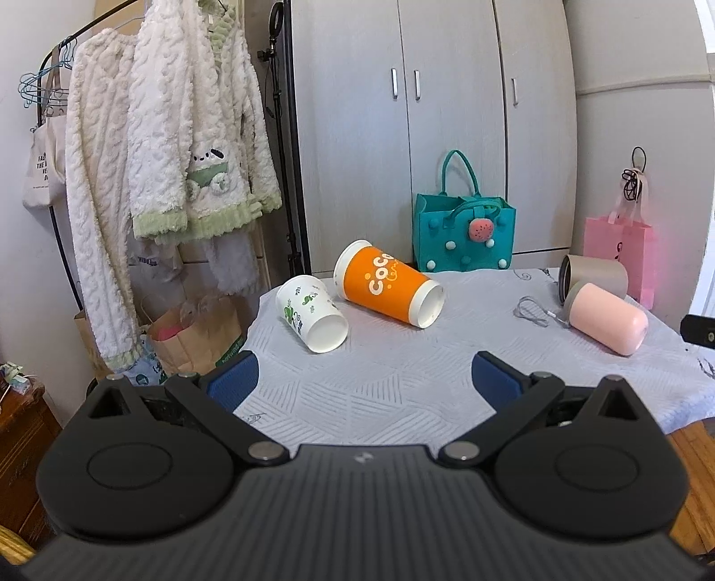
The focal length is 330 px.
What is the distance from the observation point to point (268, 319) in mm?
440

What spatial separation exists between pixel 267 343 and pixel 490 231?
711mm

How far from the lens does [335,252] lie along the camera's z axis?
1.076m

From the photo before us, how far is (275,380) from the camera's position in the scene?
12.70 inches

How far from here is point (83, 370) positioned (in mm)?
986

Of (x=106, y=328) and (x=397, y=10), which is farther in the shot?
(x=397, y=10)

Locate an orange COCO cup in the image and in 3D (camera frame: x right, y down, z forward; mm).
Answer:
(388, 284), at (33, 8, 406)

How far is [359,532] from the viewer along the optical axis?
0.040m

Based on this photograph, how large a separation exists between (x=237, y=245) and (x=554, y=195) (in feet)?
3.790

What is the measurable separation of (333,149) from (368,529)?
1014 millimetres

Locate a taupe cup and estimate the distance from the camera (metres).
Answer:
(593, 274), 0.386 metres

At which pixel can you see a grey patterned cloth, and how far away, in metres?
(402, 385), 0.312 metres

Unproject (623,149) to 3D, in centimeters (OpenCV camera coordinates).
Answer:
(88.9, -43.2, 80.3)

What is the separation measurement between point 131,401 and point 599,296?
44.6 cm

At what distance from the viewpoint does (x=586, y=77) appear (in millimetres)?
885

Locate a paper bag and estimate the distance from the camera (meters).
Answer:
(197, 335), 0.900 meters

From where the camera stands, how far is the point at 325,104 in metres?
0.901

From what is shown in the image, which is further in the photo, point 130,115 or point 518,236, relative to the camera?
point 518,236

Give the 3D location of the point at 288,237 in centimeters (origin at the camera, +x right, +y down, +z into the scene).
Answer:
(-29.1, -16.2, 130.5)

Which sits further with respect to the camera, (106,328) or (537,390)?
(106,328)

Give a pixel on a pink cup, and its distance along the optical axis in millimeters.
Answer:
[604,318], 318 millimeters

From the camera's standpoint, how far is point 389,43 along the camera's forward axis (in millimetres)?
843
